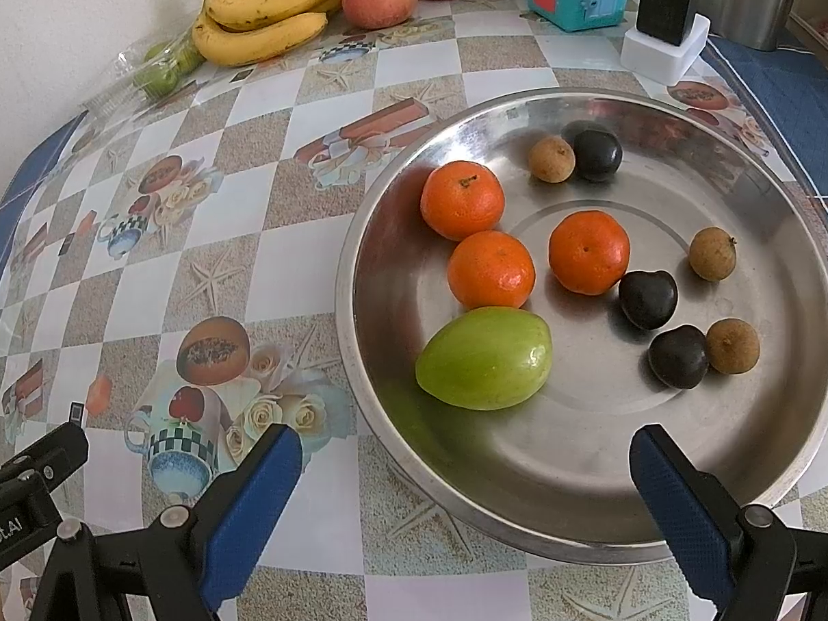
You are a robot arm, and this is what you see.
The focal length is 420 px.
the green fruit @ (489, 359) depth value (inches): 5.9
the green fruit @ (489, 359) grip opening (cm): 5.0
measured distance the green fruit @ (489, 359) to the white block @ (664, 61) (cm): 26.4
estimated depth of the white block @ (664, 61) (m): 0.245
